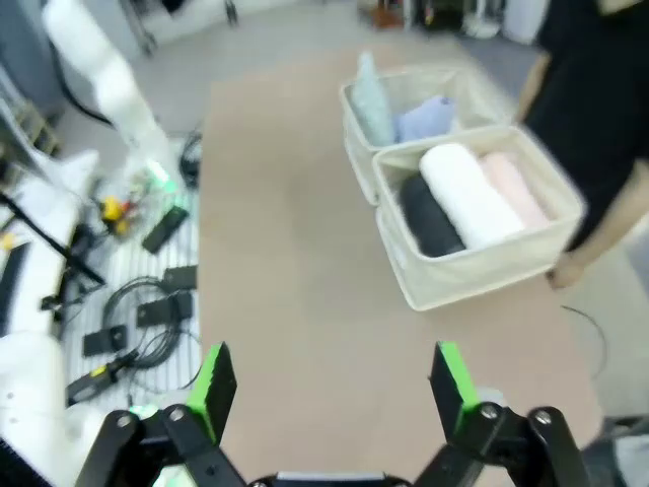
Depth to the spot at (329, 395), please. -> About 51.6 centimeters from the camera.
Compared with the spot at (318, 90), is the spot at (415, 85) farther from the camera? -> no
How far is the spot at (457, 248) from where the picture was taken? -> Estimated at 51.7 centimeters.
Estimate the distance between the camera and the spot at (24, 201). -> It's 111.3 centimeters away.
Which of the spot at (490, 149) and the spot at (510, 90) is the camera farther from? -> Looks like the spot at (510, 90).
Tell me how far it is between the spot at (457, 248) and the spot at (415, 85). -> My estimate is 39.5 centimeters.
